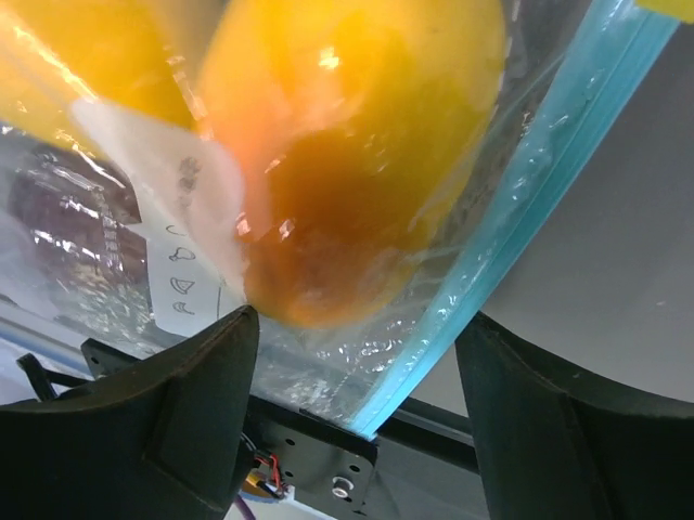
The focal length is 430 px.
Question: How far is the teal zip strip near 620,38 in front of your fingers, counting only the gripper's forward direction, in cm?
Answer: Around 1.0 centimeters to go.

Question: How far is the toy fruit near 350,107 in front of your fingers, counting only the gripper's forward direction, in cm?
Answer: Around 0.7 centimeters to go.

Question: How should I move, left or right, to get my gripper in line with the teal zip strip near 620,38?
Answer: Right, I think.

